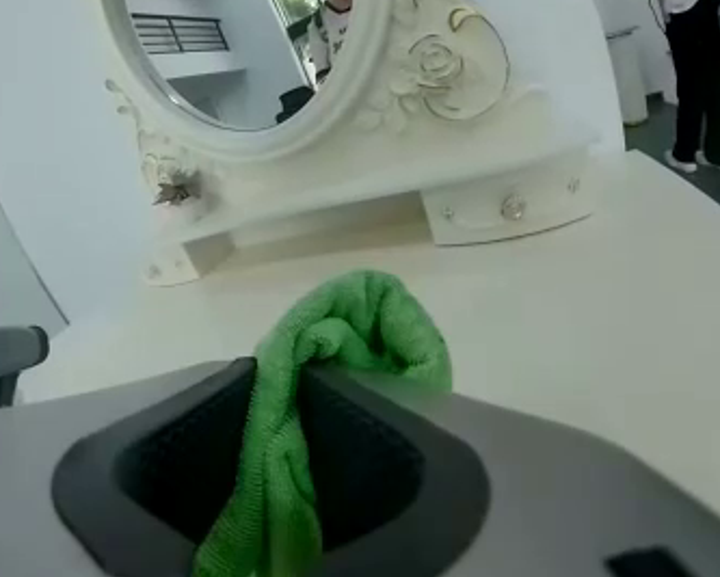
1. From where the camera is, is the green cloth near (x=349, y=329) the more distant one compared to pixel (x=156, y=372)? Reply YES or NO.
NO.
